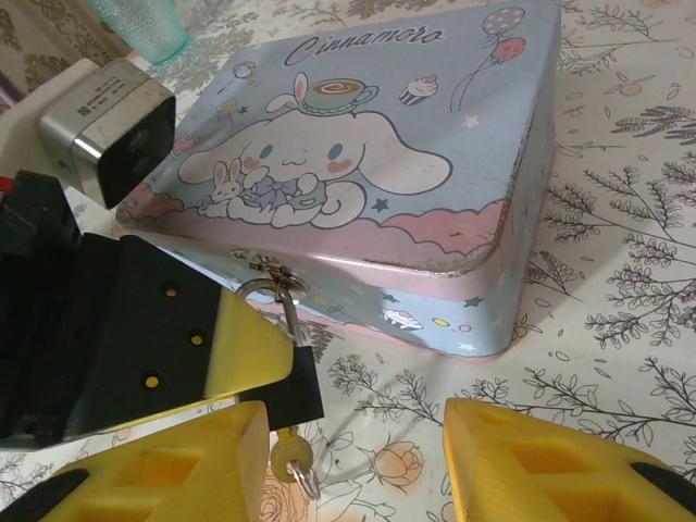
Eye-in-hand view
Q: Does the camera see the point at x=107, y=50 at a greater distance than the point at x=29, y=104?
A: yes
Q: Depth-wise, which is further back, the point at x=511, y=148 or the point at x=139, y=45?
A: the point at x=139, y=45
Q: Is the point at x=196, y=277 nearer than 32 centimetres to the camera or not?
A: yes
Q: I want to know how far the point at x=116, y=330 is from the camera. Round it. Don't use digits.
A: twelve centimetres
